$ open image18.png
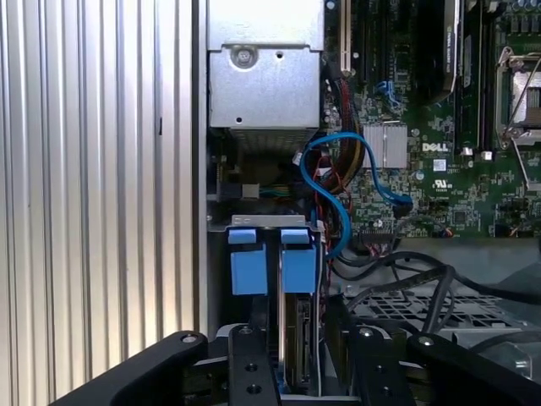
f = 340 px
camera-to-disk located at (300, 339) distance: 210 millimeters
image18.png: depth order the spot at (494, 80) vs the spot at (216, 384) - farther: the spot at (494, 80)
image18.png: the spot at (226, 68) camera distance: 188 millimeters
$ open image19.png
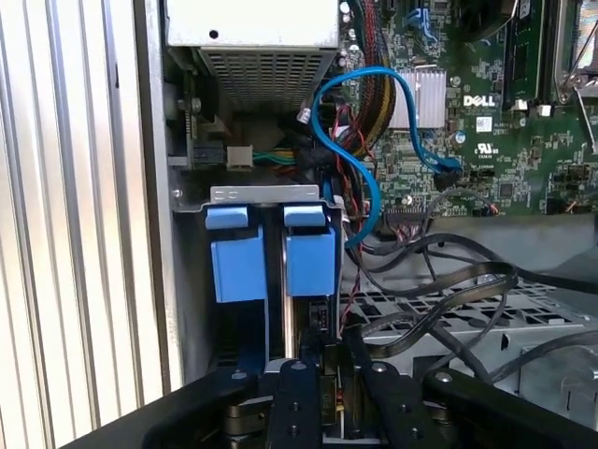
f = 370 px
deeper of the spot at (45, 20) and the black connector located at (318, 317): the spot at (45, 20)
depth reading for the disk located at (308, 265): 156 millimeters
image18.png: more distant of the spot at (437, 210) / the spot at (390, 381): the spot at (437, 210)
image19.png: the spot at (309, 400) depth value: 89 millimeters
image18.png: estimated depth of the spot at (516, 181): 344 millimeters
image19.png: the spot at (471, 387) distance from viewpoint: 95 millimeters
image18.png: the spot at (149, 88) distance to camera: 349 millimeters
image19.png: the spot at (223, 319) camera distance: 285 millimeters
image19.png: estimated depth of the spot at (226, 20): 131 millimeters
